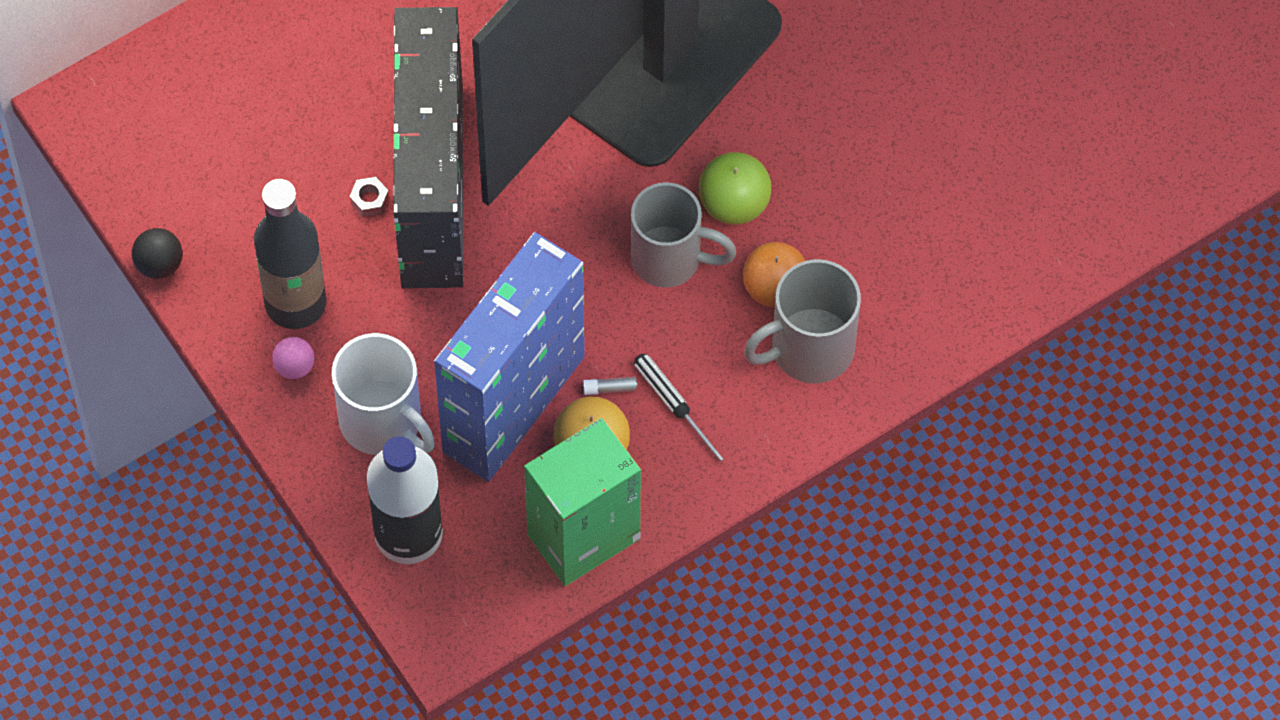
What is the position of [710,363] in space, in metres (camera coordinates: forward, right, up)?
(4.352, 0.067, -0.003)

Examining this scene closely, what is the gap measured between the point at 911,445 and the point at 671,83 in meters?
1.001

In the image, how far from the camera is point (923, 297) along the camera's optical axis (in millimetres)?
4382

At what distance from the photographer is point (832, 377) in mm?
4340

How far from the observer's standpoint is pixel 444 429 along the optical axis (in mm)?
4254

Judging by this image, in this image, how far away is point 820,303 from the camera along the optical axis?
4.358 metres

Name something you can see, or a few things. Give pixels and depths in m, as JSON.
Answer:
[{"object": "box", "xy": [428, 147], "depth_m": 4.261}, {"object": "bottle", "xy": [404, 502], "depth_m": 4.139}]

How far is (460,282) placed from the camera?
4.373 metres

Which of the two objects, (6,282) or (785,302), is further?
(6,282)

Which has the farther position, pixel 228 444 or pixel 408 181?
pixel 228 444

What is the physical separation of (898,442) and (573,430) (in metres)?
1.155

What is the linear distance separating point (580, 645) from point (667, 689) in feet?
0.373

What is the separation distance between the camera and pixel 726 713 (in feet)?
17.092

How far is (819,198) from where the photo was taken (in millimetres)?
4425

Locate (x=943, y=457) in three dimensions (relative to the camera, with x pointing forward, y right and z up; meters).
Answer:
(5.342, 0.356, -0.114)

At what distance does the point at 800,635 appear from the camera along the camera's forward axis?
17.223 feet

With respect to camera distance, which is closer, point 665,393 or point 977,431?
point 665,393

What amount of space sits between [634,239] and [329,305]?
30.3 cm
